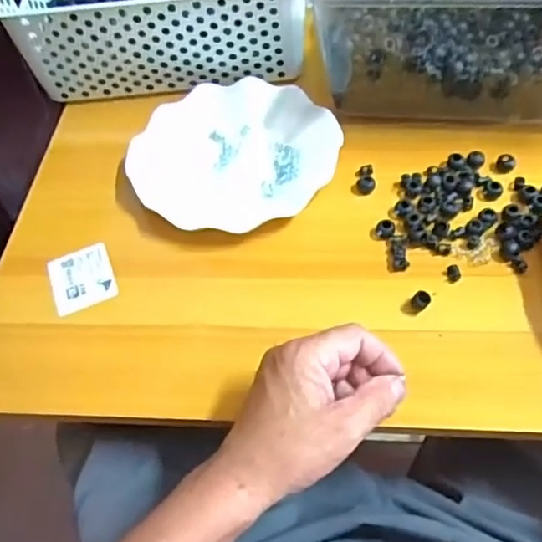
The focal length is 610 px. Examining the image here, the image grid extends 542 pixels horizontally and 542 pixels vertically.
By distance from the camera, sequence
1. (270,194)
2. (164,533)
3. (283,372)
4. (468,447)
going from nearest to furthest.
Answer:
(164,533) < (283,372) < (468,447) < (270,194)

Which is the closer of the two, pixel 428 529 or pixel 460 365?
pixel 428 529

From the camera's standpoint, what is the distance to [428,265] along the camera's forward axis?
48.1cm

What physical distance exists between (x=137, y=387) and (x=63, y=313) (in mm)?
94

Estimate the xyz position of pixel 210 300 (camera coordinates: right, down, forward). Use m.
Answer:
(-0.049, 0.024, 0.494)

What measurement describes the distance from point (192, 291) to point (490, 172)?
275 millimetres

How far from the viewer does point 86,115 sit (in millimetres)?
616

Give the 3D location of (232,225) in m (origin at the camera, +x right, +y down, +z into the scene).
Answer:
(-0.032, -0.038, 0.510)

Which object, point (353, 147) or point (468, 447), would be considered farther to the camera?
point (353, 147)

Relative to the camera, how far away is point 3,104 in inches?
39.12

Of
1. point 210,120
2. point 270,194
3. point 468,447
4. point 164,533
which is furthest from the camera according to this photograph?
point 210,120

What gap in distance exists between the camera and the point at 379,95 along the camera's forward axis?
22.85 inches

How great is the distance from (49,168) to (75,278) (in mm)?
133

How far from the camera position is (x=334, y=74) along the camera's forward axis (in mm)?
540

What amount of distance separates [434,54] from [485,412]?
0.982ft

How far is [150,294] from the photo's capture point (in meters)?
0.502

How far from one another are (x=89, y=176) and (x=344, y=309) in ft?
0.905

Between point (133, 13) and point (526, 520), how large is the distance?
20.74 inches

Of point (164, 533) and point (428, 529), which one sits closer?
point (164, 533)

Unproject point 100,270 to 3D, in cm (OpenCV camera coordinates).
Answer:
(-14.3, 0.0, 51.8)

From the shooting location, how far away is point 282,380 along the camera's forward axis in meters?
0.360

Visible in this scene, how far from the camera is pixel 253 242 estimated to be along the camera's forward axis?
51.9 cm

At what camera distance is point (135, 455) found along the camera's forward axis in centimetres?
49.2
